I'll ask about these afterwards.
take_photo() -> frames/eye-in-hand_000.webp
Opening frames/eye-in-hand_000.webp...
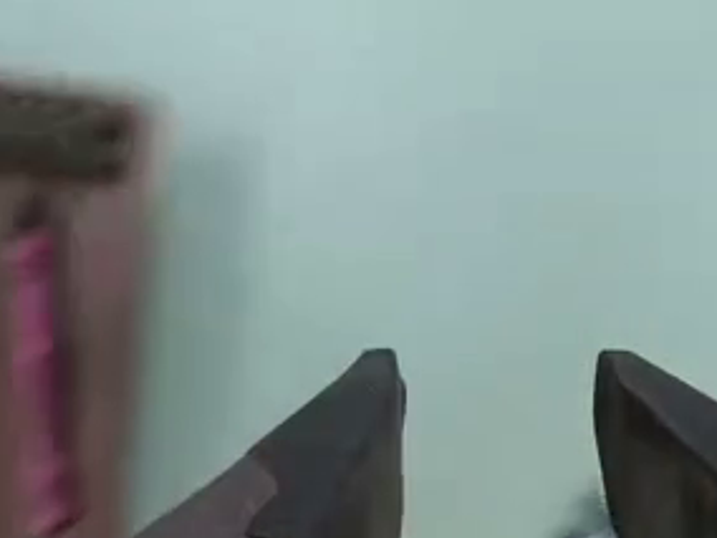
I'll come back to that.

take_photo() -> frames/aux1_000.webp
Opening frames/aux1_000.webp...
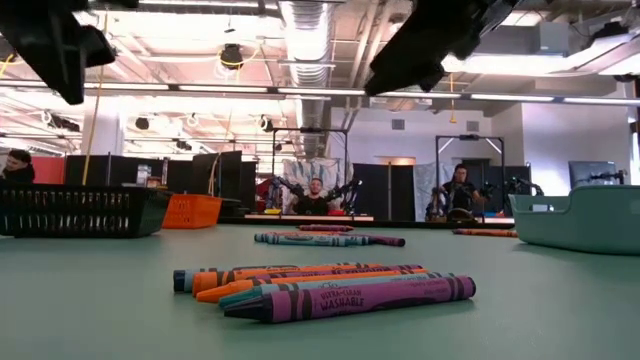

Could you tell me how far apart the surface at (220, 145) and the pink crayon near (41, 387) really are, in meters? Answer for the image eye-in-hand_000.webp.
0.089 meters
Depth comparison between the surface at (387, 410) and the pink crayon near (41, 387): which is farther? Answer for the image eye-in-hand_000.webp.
The pink crayon near (41, 387)
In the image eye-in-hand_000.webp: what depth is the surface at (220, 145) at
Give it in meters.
0.258 meters
